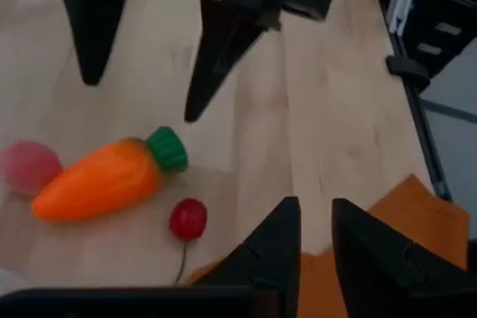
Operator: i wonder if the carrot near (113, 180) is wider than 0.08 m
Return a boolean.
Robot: false
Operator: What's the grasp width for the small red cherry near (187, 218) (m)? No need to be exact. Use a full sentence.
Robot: Width-wise, the small red cherry near (187, 218) comes in at 0.02 m.
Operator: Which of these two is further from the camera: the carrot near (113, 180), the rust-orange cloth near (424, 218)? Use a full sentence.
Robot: Comparing how far the carrot near (113, 180) and the rust-orange cloth near (424, 218) are from the camera, the farther is the rust-orange cloth.
